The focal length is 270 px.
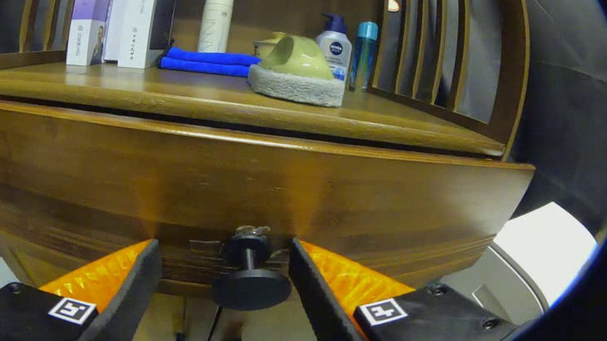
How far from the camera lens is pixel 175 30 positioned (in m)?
0.38

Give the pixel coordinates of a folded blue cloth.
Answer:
(208, 58)

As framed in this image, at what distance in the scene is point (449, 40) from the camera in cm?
31.6

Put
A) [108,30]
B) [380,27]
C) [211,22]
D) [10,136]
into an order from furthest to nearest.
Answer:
[380,27] → [211,22] → [108,30] → [10,136]

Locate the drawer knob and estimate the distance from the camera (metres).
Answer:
(250, 280), 0.124 metres

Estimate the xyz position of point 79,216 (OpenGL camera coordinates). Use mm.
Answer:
(-130, -38, -122)

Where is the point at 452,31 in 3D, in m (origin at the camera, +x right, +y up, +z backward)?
(0.235, 0.210, -0.306)

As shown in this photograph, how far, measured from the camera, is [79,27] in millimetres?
183

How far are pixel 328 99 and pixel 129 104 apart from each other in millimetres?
140

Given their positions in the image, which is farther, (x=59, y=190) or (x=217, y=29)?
(x=217, y=29)

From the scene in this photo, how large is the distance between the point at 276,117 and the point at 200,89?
6.6 cm

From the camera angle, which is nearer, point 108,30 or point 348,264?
point 348,264

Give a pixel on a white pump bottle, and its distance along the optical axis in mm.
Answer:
(217, 10), 307 mm

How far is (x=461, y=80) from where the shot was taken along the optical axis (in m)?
0.31

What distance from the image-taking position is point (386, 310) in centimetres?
8.0

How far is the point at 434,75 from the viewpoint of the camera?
0.36 metres

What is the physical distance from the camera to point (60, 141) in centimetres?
10.0

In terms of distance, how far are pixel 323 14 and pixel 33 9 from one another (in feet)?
1.40

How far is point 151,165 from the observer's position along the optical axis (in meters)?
0.12

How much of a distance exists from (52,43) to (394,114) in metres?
0.41
